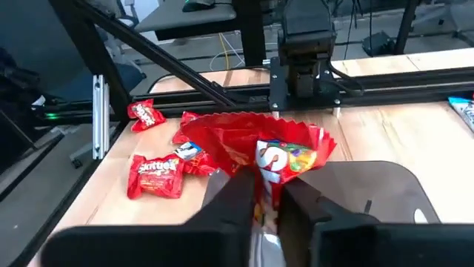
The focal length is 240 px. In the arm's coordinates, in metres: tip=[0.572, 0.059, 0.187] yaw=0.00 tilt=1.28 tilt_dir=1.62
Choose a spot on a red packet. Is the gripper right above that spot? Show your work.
Red packet: pixel (278, 151)
Going straight down, the gripper lands at: (264, 174)
Offset right in the image ≈ 0.006 m
Offset up in the image ≈ -0.010 m (measured parallel to the ground, though from here the point appears above the landing spot)
Image right, in the arm's axes = (cos(yaw), sin(yaw)) = (cos(0.00), sin(0.00)) = (1.000, 0.000)
Image up, in the arm's axes = (-sin(yaw), cos(yaw)) = (0.000, 1.000)
Move = offset right × image right + offset up × image up = 0.006 × (1.000, 0.000) + (-0.010) × (0.000, 1.000) = (0.006, -0.010) m
New position = tip + move = (0.572, 0.059) + (0.006, -0.010) = (0.578, 0.049) m
Length of the move = √(0.006² + (-0.010)²) = 0.012 m
Lined up (within 0.02 m)? 0.012 < 0.02, so yes
